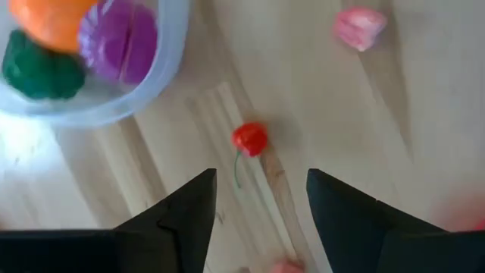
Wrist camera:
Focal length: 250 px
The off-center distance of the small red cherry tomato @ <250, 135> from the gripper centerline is 0.6cm left.
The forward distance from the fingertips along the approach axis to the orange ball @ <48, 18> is 7.4cm.
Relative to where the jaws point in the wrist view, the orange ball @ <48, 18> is 7.4cm up.
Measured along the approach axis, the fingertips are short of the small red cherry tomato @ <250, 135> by 6.8cm.
